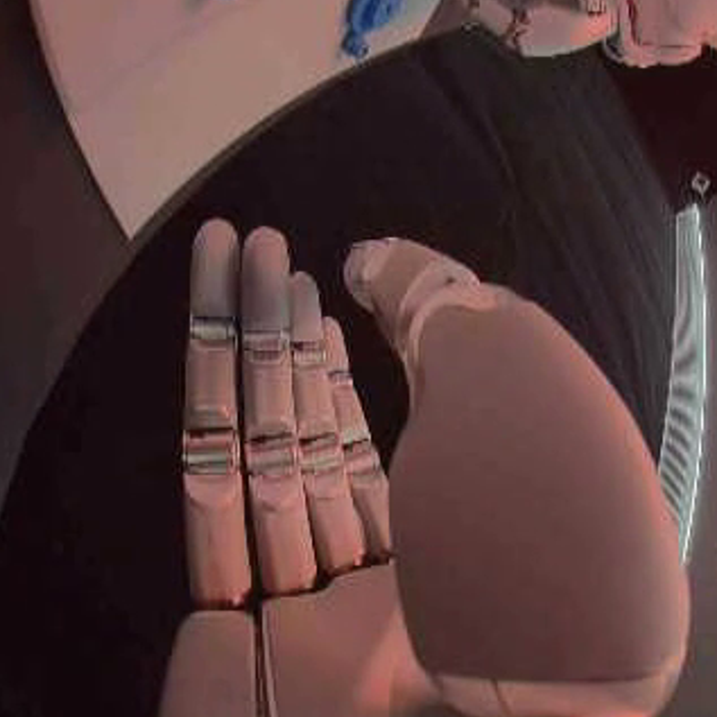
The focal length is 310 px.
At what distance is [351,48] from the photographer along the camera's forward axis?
23.2 centimetres

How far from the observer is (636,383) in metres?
1.02

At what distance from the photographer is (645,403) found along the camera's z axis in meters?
1.07

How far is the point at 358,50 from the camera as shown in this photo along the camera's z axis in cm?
23.4

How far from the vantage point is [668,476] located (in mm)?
1040

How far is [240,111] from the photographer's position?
0.22 meters
